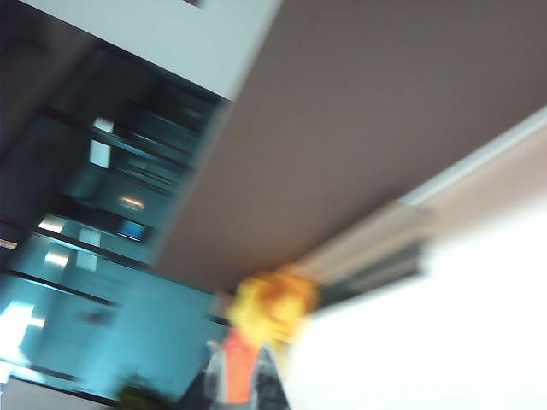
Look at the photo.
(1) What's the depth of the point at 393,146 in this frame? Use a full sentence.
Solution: The point at 393,146 appears at a camera distance of 521 millimeters.
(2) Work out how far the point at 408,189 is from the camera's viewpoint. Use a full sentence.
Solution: The camera is separated from the point at 408,189 by 592 millimeters.
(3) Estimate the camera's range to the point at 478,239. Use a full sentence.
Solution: The distance between the lens and the point at 478,239 is 471 millimeters.
